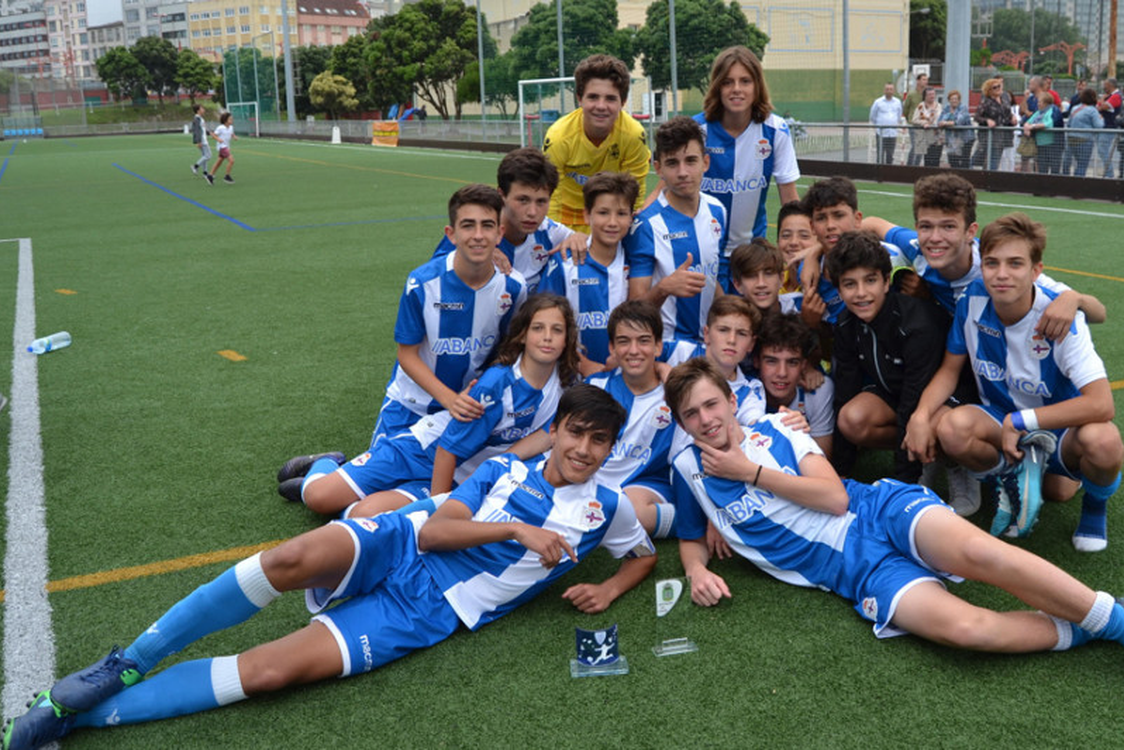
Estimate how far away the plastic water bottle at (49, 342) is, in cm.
770.3
